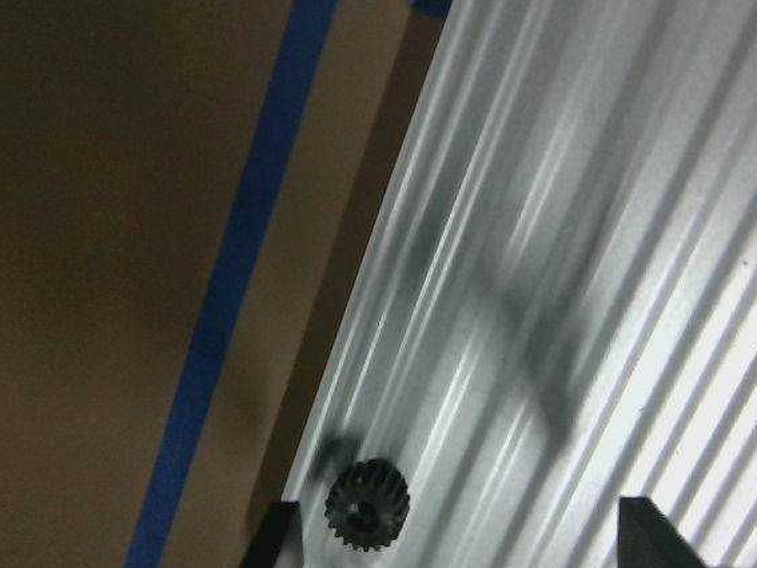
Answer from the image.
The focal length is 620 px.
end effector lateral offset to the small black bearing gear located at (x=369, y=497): 0.02 meters to the left
